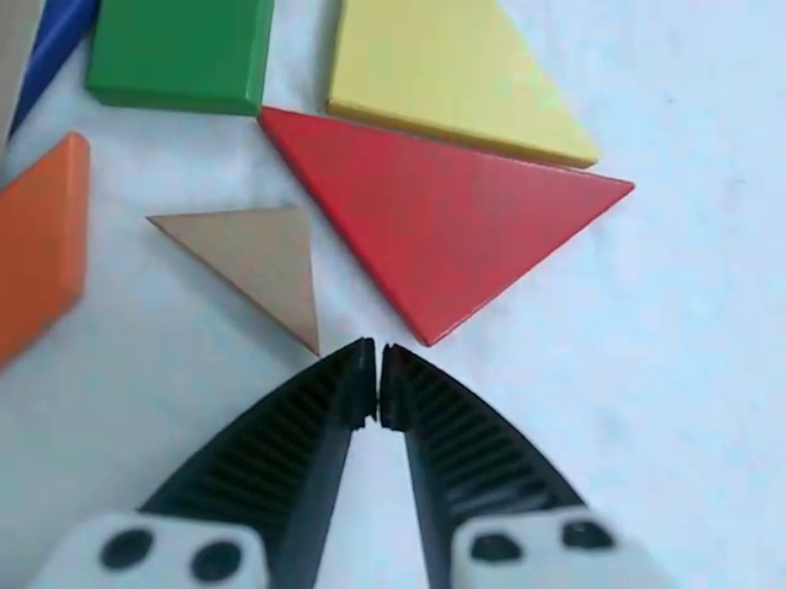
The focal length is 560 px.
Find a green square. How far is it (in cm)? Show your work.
Pixel: (184, 55)
Edge pixels: (92, 46), (267, 58)
Apparent size = √((267 − 92)² + (58 − 46)²) = 175 px
Physical size ≈ 3.8 cm
Depth = focal length × physical size / apparent size = 560 × 3.8 / 175 = 12.2 cm
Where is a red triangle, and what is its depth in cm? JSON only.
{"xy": [436, 215], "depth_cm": 13.9}
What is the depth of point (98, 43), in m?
0.124
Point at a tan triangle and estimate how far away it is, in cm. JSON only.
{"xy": [251, 258], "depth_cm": 13.1}
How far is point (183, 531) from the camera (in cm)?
7.6
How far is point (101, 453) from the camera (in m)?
0.127
